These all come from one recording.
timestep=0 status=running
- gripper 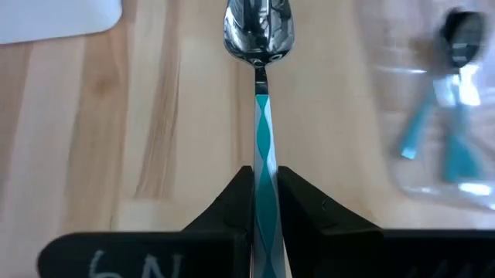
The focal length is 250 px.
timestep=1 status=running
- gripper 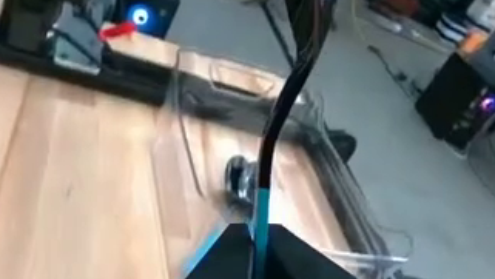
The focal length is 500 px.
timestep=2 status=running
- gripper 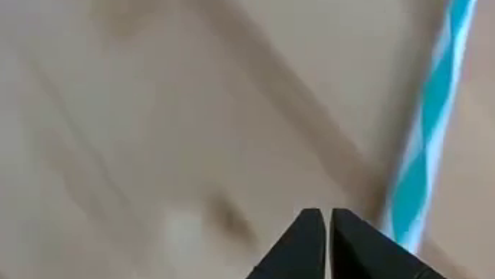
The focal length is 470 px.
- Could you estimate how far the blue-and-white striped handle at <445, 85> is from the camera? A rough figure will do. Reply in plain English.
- About 158mm from the camera.
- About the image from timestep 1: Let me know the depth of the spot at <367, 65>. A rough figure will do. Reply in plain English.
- Close to 4216mm.
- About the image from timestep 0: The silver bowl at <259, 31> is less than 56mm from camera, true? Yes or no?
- No
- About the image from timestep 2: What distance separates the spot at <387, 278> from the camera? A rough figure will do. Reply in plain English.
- 70mm.
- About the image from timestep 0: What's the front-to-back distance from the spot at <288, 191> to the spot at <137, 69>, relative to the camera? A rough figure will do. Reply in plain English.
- 143mm.
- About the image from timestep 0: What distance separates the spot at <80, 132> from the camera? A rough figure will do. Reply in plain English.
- The depth is 210mm.
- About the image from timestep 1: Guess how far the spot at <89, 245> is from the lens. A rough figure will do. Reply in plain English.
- Approximately 383mm.
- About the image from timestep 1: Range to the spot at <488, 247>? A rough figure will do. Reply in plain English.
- Maybe 2566mm.
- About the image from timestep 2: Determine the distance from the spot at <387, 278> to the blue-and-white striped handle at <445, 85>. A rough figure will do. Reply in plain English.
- That's roughly 107mm.
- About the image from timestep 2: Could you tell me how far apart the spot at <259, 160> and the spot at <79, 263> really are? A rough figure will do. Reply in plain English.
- Best guess: 68mm.
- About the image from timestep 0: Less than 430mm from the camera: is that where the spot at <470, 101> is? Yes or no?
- Yes
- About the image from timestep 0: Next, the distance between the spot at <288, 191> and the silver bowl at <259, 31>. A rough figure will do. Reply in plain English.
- Roughly 84mm in a straight line.
